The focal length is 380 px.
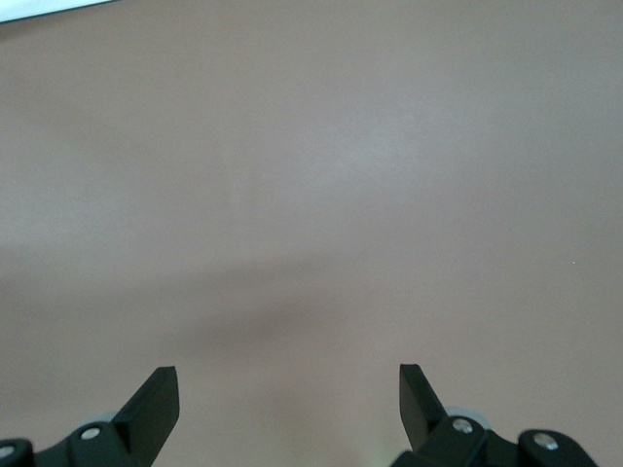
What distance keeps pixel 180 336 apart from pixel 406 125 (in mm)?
556

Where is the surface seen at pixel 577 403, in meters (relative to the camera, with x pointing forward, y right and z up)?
(0.682, 0.482, -0.308)

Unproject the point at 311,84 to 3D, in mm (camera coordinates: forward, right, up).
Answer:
(638, -4, 256)

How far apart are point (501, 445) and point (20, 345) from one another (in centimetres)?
87.9

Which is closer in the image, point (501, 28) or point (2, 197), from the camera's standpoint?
point (501, 28)

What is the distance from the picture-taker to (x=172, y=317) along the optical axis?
694 mm

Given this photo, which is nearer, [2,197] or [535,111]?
[535,111]

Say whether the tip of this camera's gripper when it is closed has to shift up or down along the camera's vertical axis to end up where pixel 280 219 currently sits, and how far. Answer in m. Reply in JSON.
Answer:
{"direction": "up", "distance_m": 0.087}

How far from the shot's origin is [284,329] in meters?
0.689

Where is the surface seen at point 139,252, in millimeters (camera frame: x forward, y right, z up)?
(683, -317, -32)

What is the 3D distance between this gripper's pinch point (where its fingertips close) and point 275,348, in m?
0.554

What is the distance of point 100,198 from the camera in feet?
2.212

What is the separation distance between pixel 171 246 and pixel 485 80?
614 mm

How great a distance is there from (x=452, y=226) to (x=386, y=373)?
292 mm

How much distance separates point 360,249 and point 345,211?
73 millimetres

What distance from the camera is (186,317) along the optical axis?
0.693m

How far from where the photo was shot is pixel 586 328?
0.666m

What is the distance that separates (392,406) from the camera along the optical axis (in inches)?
27.42

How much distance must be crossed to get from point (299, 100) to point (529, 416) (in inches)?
27.82

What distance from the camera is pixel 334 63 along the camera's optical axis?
2.073ft

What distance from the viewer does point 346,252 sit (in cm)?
66.9

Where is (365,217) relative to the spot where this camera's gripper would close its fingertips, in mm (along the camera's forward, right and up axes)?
(498, 101, 91)

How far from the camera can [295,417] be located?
0.706 metres

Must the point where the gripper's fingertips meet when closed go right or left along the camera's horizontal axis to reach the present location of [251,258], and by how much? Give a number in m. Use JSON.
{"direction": "left", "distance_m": 0.101}
